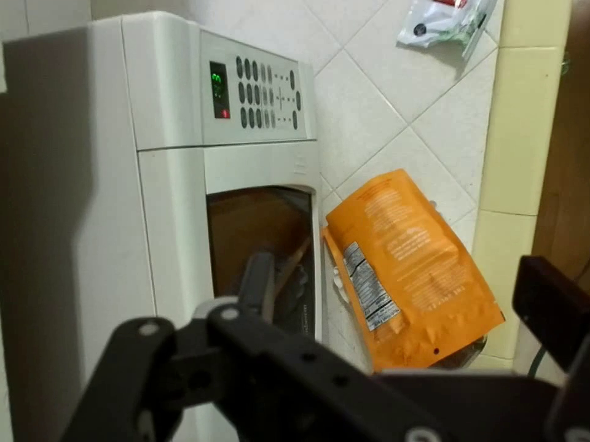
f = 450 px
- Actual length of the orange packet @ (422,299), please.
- In the real world, the longest dimension of the orange packet @ (422,299) is about 17.8 cm.
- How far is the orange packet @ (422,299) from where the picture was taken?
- By my estimate, the orange packet @ (422,299) is 41.2 cm from the camera.
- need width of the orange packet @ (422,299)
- In reality, the orange packet @ (422,299) is 12.7 cm wide.
